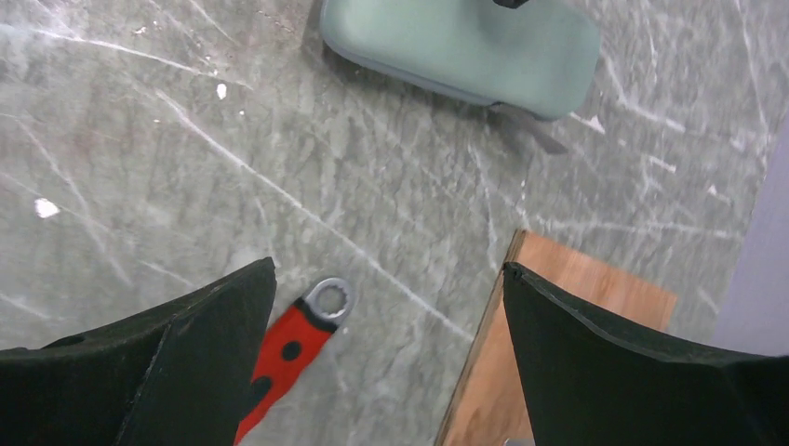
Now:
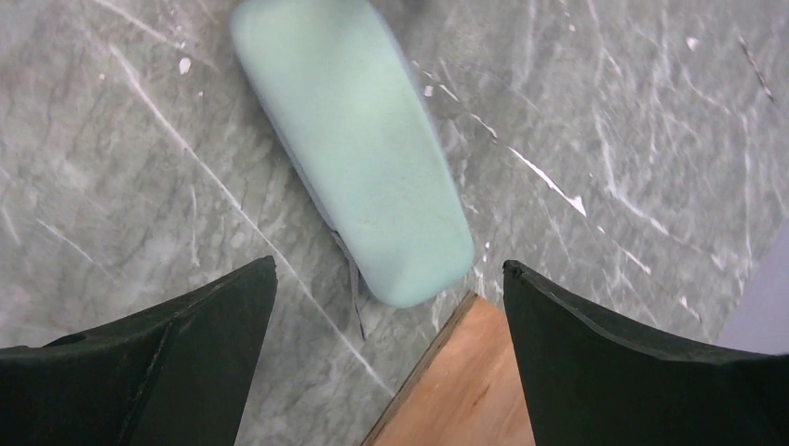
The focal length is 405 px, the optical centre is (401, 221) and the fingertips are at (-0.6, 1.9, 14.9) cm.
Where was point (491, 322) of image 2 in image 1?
[543, 253]
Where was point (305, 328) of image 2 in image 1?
[383, 298]
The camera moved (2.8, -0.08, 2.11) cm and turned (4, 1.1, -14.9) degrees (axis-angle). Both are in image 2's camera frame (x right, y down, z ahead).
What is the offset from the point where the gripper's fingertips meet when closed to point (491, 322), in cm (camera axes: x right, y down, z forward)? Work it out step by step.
Match in image 1: (543, 253)
Lens distortion: small
With the camera's turn undone = (543, 253) rotated by (-4, -1.1, 14.9) degrees = (519, 316)
Disparity in x = 519 - 491 = 28 px
Pixels from centre = 519 - 401 = 118 px
Depth = (focal length * move right - pixels from centre * move ahead) / disparity = (405 * 2.8 - 118 * 2.11) / 28 = (1134 - 248.98) / 28 = 885.02 / 28 = 31.6 cm
Right of the camera = (x - centre x) * depth / focal length = (491 - 401) * 31.6 / 405 = 7.0 cm
Down from the camera = (y - centre y) * depth / focal length = (322 - 221) * 31.6 / 405 = 7.9 cm
From the fingertips = (right, down, depth) - fingertips = (7.0, 7.9, 31.6) - (-0.6, 1.9, 14.9) = (7.6, 6.0, 16.7) cm
Between the fingers? no
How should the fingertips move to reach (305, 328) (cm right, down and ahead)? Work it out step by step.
Match in image 1: (383, 298)
Lens distortion: small
With the camera's turn undone = (383, 298) rotated by (-4, -1.1, 14.9) degrees = (352, 319)
Disparity in x = 352 - 305 = 47 px
Pixels from centre = 352 - 401 = -49 px
Depth = (focal length * move right - pixels from centre * move ahead) / disparity = (405 * 2.8 - (-49) * 2.11) / 47 = (1134 - (-103.39)) / 47 = 1237.39 / 47 = 26.3 cm
Right of the camera = (x - centre x) * depth / focal length = (305 - 401) * 26.3 / 405 = -6.2 cm
Down from the camera = (y - centre y) * depth / focal length = (328 - 221) * 26.3 / 405 = 6.9 cm
From the fingertips = (right, down, depth) - fingertips = (-6.2, 6.9, 26.3) - (-0.6, 1.9, 14.9) = (-5.6, 5.0, 11.4) cm
Between the fingers? no
